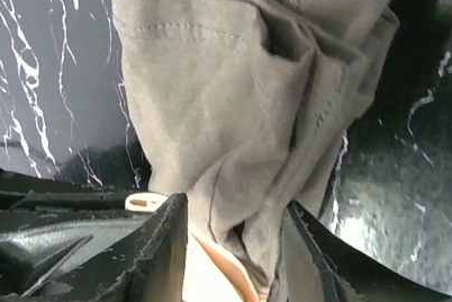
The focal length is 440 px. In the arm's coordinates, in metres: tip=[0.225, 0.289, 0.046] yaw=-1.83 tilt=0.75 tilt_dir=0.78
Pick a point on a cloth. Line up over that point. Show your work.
Cloth: at (256, 25)
Spot straight below the gripper: (245, 198)
Error right in the image ~ 0.006 m
Error up in the image ~ 0.062 m
Image right, in the arm's axes = (cos(yaw), sin(yaw)) = (cos(-1.83), sin(-1.83)) = (-0.256, -0.967)
Image up, in the arm's axes = (-sin(yaw), cos(yaw)) = (0.967, -0.256)
Move = error right * image right + error up * image up = 0.006 * (-0.256, -0.967) + 0.062 * (0.967, -0.256) = (0.058, -0.022) m
Target = tip + move = (0.225, 0.289) + (0.058, -0.022) = (0.283, 0.267) m
Length of the move = sqrt(0.058**2 + (-0.022)**2) = 0.062 m
Already lined up (within 0.02 m)? 0.062 >= 0.02, so no
